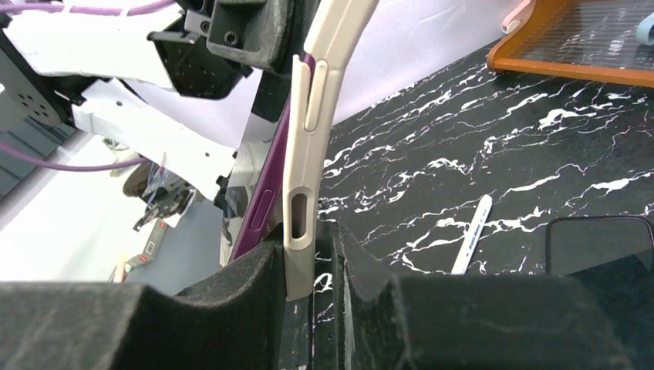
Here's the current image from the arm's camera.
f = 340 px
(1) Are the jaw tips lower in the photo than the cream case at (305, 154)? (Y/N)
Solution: Y.
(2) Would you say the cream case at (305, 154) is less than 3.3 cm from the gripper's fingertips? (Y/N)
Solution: N.
